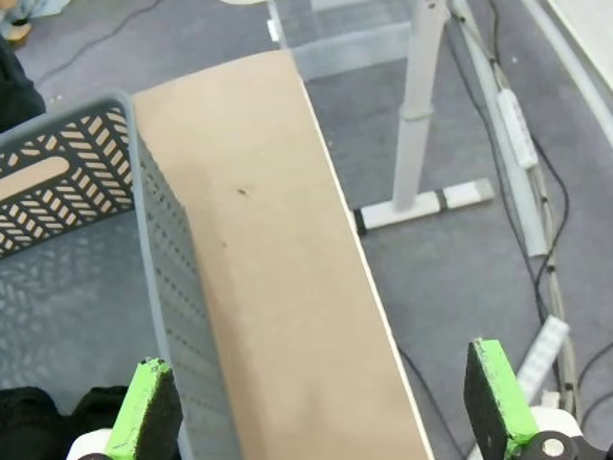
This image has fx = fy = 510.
As far as I can tell, the bare brown table at (x=264, y=248) is 37.9 cm from the camera.
Measured from the camera, pixel (x=501, y=255) is 127.8 cm away.
Pixel (x=188, y=333) has a depth from the camera of 27.6 cm.
From the lens, pixel (x=600, y=108) is about 141.5 cm away.
